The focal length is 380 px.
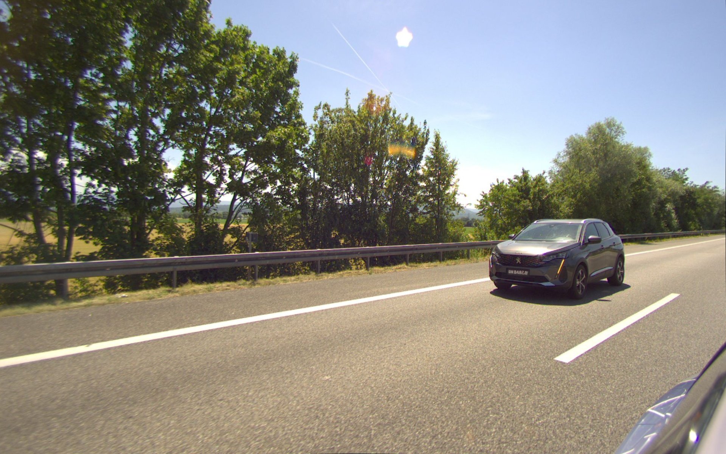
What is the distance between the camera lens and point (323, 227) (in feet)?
47.8

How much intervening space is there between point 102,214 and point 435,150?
14696 mm

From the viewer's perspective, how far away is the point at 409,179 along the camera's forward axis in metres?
19.1

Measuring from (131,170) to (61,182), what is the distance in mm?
1617

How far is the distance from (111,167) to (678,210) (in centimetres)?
7258

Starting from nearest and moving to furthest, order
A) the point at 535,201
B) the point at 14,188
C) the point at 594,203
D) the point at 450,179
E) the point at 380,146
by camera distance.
the point at 14,188 < the point at 380,146 < the point at 450,179 < the point at 535,201 < the point at 594,203

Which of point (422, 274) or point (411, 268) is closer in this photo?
point (422, 274)

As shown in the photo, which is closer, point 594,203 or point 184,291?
point 184,291

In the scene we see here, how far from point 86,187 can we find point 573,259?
469 inches

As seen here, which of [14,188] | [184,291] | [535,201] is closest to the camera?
[184,291]

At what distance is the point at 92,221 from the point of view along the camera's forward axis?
10159 mm

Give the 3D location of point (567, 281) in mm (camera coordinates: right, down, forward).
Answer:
(4129, 1115, 7412)

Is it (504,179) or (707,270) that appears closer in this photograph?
(707,270)

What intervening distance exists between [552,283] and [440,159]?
42.3 ft

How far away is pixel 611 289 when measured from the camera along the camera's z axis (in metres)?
8.48

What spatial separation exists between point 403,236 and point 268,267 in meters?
7.27

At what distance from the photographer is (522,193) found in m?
27.2

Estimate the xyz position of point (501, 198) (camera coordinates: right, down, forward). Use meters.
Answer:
(10.00, -1.64, 26.10)

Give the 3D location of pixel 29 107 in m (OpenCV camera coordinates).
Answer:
(-8.62, -2.91, 9.85)

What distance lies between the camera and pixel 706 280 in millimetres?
9761

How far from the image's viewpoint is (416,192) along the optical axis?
727 inches

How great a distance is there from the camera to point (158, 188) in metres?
11.3

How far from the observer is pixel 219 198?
14.0m
